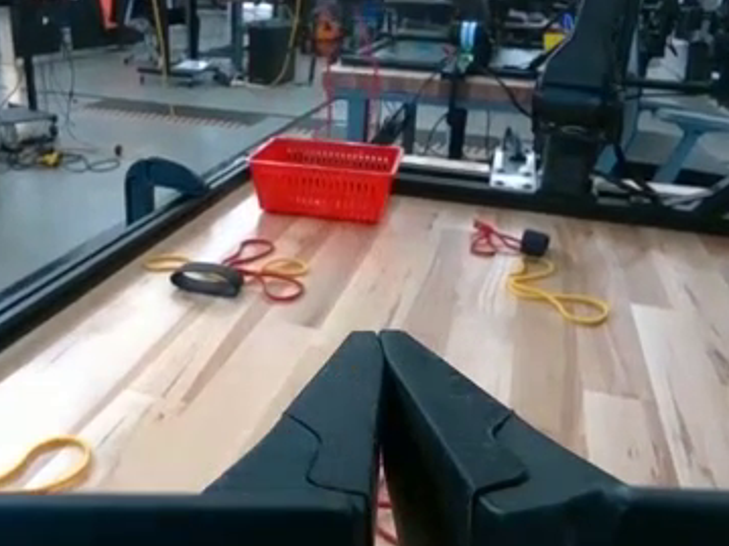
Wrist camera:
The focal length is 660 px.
Question: What distance is point [15, 197] from the camera at, in cm?
Answer: about 314.2 cm

Question: Please identify which of point [45, 179] and point [516, 86] is nearest the camera.
Answer: point [516, 86]

Question: What's the z-distance of point [663, 238] from the camera, in cm?
Answer: about 68.5 cm

Question: Who's closer to the camera, point [415, 210] or point [47, 453]?
Answer: point [47, 453]

